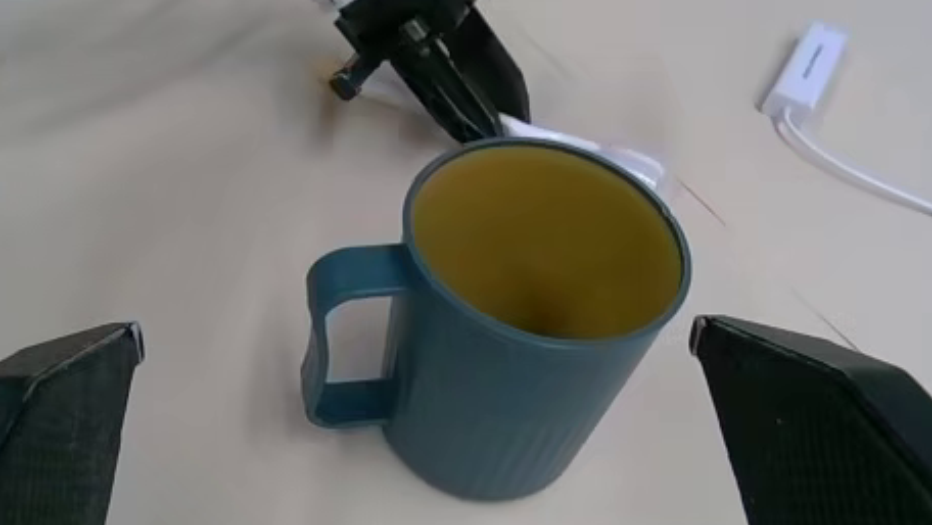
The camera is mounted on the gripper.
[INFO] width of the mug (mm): 76
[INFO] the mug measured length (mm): 114
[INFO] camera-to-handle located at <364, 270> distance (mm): 223
